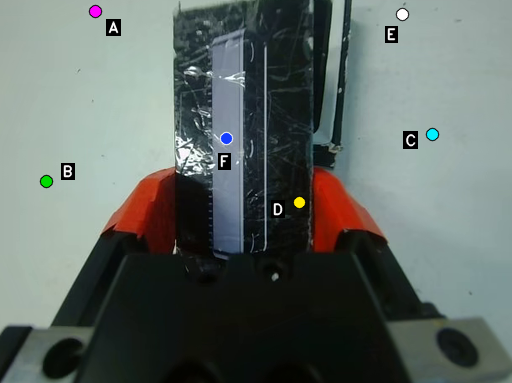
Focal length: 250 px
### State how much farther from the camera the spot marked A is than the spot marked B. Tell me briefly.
About 5.3 cm further away.

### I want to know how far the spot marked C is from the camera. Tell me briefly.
Looks like 13.0 cm.

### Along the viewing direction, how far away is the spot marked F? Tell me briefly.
Roughly 10.8 cm from the viewpoint.

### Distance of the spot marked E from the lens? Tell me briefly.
15.7 cm from the camera.

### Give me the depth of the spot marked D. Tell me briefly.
10.4 cm, roughly.

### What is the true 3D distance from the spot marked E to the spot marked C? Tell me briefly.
They're about 8.3 cm apart.

